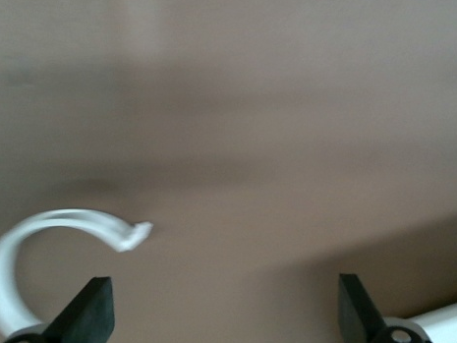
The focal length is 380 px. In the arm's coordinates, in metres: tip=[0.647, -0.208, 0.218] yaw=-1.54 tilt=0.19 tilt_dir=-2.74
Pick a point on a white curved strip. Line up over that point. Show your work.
White curved strip: pixel (3, 304)
Going straight down, the gripper lands at: (225, 141)
Offset right in the image: about -0.245 m
Offset up in the image: about -0.170 m
Image right, in the arm's axes = (cos(yaw), sin(yaw)) = (cos(-1.54), sin(-1.54)) = (0.031, -1.000)
Image up, in the arm's axes = (-sin(yaw), cos(yaw)) = (1.000, 0.031)
Move = offset right * image right + offset up * image up = -0.245 * (0.031, -1.000) + (-0.170) * (1.000, 0.031) = (-0.178, 0.240) m
Goal = tip + move = (0.647, -0.208) + (-0.178, 0.240) = (0.469, 0.032) m
Distance to move = sqrt((-0.178)^2 + 0.240^2) = 0.299 m
Lined up already (within 0.02 m)? 0.299 >= 0.02, so no
